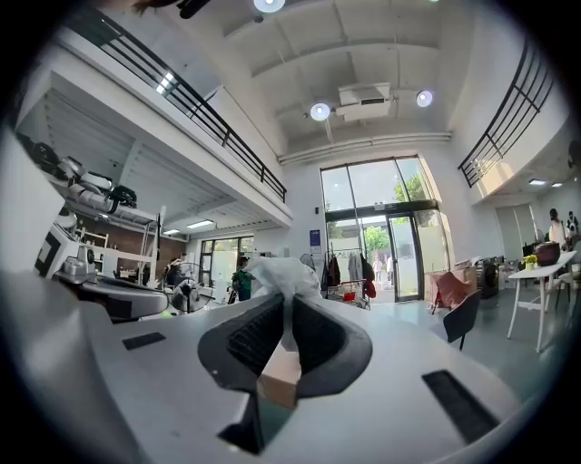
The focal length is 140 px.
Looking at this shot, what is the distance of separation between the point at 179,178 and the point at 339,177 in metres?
4.649

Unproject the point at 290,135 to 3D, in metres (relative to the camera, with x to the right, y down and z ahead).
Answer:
(0.003, -3.785, 4.819)

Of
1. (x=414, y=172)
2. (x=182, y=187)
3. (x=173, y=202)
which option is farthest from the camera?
(x=414, y=172)

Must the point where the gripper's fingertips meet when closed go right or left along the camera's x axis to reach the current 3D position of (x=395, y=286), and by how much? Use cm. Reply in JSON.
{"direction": "right", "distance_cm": 295.1}

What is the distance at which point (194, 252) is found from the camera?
5.872 meters

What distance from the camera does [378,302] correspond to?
10.682 ft

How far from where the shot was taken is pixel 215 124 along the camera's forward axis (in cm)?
204.9

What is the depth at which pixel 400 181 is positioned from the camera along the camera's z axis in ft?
12.056

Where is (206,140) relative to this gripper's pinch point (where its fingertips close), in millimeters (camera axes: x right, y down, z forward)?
(-1215, -1368, 1486)

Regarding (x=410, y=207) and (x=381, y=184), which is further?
(x=381, y=184)

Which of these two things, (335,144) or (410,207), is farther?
(335,144)

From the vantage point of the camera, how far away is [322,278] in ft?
12.152

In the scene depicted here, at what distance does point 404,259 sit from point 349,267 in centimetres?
170.4

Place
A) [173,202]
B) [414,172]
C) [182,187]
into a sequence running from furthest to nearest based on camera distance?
1. [414,172]
2. [173,202]
3. [182,187]

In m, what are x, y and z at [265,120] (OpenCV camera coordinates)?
(-0.827, -3.615, 3.735)

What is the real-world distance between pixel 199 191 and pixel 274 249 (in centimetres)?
271.2

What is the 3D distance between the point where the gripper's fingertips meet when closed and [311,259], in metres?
3.785

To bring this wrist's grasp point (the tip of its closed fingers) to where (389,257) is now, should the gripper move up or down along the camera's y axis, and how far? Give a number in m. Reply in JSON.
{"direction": "down", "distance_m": 0.740}

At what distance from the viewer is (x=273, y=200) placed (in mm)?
3432

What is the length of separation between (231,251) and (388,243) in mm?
5751

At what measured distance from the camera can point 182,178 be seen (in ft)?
7.369

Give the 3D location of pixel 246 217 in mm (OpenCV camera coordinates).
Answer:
(-1487, -421, 4461)

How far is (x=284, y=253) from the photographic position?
4.136 m

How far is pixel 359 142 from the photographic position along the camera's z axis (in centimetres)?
384.1

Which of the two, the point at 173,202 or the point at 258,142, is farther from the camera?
the point at 258,142

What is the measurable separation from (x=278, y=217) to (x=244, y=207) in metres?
0.972

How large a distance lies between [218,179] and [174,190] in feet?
5.471
